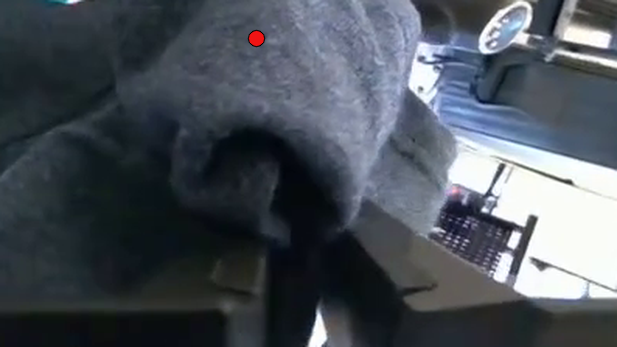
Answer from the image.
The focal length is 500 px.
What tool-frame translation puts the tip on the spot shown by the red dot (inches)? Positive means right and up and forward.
-0.3, 1.5, -0.5
